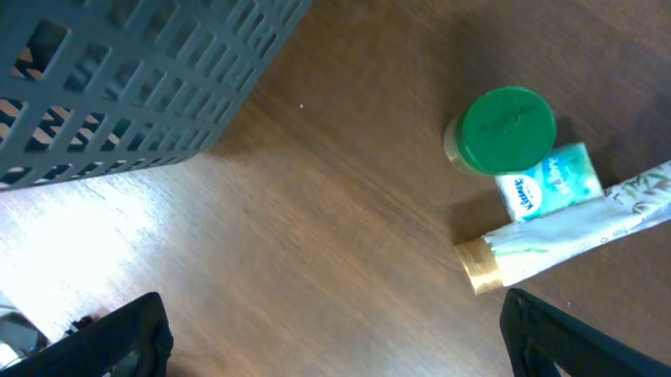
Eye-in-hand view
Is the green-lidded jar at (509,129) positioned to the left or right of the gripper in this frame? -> right
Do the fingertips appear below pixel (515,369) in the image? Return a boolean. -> false
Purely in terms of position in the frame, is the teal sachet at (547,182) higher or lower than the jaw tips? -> higher
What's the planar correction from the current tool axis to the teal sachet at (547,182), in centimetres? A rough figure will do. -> right 19 cm and down 5 cm
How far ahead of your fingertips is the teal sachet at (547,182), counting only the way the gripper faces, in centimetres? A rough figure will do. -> 20 cm
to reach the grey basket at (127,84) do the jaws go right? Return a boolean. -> false
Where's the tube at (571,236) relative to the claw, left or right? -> right
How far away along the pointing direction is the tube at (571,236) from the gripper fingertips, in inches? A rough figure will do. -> 7 in
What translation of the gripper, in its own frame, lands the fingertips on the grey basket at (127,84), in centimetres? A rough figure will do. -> left 12 cm, up 4 cm and forward 12 cm
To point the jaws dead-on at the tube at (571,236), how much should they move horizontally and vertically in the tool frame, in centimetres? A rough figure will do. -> right 20 cm and down 9 cm
